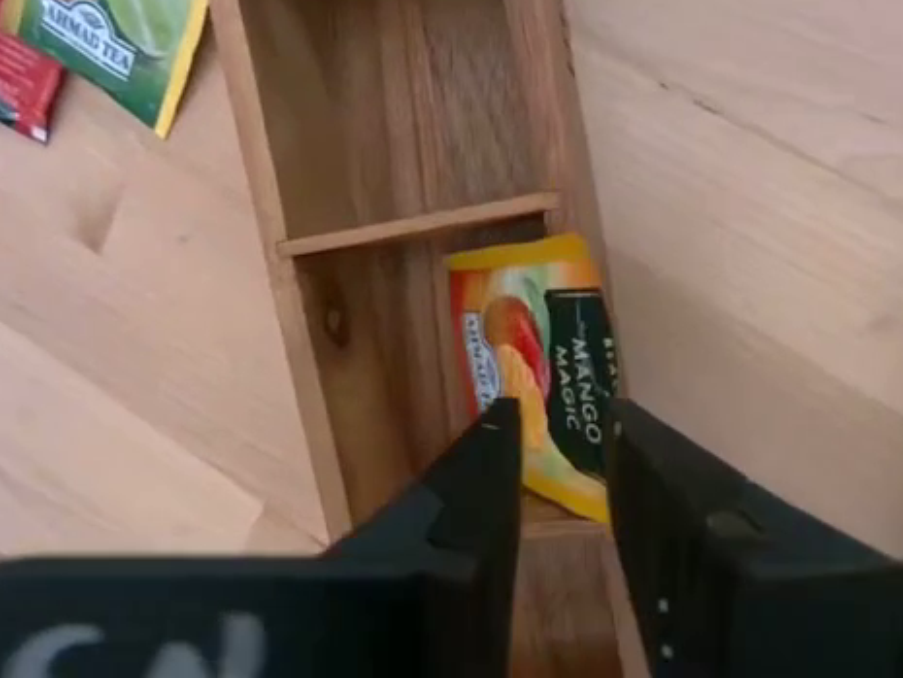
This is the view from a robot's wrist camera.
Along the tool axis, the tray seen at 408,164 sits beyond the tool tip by 10.0 cm.
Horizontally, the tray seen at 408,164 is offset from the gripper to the left.
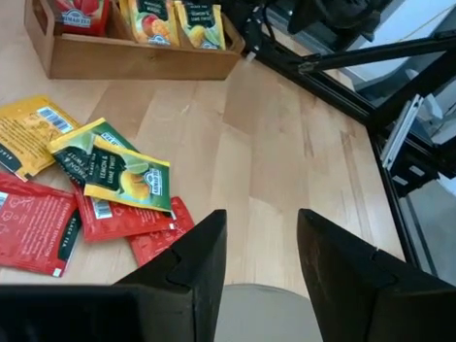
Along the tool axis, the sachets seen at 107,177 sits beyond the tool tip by 15.0 cm.
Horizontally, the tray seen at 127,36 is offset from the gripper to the left.
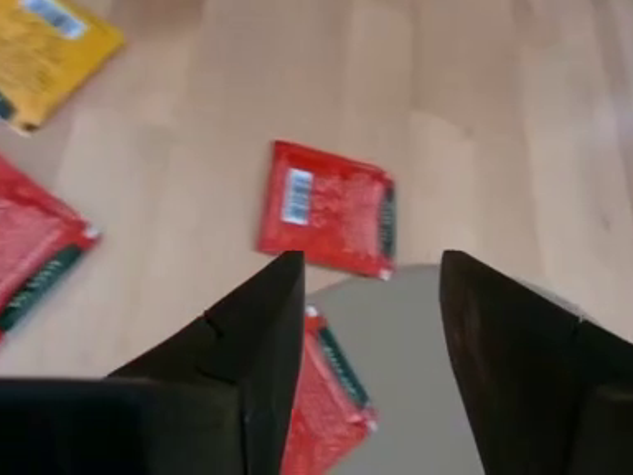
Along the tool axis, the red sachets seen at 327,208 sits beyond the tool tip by 16.8 cm.
